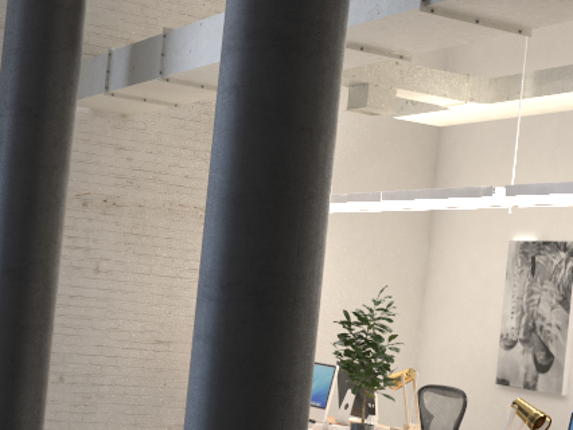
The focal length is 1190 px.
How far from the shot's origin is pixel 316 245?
198 inches

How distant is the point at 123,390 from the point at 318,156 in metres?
4.91

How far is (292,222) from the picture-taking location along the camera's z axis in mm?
4930

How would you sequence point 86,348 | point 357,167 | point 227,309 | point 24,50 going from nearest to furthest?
point 227,309 → point 24,50 → point 86,348 → point 357,167

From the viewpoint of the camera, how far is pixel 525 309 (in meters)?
9.85

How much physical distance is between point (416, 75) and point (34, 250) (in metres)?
2.75

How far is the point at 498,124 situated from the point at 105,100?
3.53 m

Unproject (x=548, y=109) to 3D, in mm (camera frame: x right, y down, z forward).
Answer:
(1726, -697, 8302)

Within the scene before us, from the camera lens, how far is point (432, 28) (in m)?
5.85

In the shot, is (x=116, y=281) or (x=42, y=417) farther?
(x=116, y=281)

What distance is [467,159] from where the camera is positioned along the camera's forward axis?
35.2 feet

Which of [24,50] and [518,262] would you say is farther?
[518,262]

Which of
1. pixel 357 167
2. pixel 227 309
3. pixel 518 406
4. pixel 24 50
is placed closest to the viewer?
pixel 227 309

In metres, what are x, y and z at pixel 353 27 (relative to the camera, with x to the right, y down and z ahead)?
(0.32, -0.91, 5.95)

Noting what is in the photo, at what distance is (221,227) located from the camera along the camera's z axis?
497 centimetres

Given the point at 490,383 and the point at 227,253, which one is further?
the point at 490,383

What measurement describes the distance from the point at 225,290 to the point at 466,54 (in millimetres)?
6530

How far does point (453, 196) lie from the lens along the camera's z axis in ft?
27.0

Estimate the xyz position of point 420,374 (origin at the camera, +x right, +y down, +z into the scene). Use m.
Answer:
(1.19, 1.44, 10.90)

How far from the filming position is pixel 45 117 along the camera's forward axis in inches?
299

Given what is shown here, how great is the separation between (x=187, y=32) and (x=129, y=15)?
2189 millimetres

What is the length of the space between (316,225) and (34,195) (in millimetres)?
3086

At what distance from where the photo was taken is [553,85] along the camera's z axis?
7.78 m
